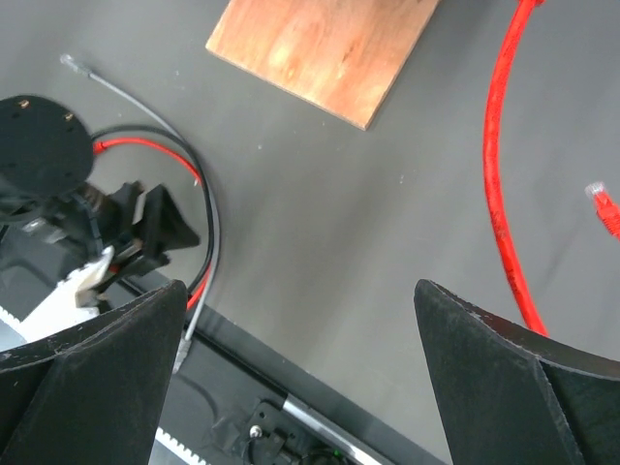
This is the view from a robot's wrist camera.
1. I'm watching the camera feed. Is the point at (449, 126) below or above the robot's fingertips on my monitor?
above
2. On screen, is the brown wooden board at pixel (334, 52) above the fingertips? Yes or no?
yes
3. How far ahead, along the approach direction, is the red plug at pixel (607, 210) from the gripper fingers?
approx. 185 mm
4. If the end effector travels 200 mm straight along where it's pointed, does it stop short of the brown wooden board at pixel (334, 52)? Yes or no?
yes
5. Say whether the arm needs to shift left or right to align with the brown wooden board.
right
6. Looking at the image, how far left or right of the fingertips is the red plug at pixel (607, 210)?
309 mm to the right
